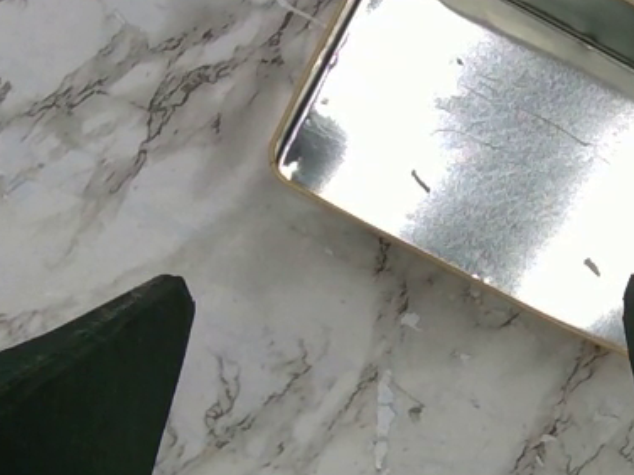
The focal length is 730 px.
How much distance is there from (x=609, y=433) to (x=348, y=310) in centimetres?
12.3

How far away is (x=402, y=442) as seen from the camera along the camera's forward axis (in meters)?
0.300

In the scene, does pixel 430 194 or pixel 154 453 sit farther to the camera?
pixel 430 194

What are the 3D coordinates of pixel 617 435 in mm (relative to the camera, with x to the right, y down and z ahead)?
(128, 85, 299)

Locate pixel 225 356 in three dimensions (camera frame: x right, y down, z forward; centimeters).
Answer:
(-3.4, 4.6, 30.0)

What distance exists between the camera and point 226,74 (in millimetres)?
300

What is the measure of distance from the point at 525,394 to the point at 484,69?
0.450 feet

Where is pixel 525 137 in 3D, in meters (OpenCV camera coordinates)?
(0.087, -0.042, 0.296)

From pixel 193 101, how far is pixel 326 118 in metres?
0.053

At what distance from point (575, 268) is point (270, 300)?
12.7cm

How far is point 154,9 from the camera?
300mm

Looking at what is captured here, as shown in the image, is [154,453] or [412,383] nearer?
[154,453]

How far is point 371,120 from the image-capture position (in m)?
0.296

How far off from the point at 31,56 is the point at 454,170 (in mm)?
171

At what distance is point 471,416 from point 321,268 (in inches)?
3.43

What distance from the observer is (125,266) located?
0.985 feet

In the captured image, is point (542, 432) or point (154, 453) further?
point (542, 432)

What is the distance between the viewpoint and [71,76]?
300 millimetres

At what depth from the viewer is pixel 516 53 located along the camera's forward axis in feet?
0.969

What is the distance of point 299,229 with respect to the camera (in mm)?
300

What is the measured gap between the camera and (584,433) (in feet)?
0.981
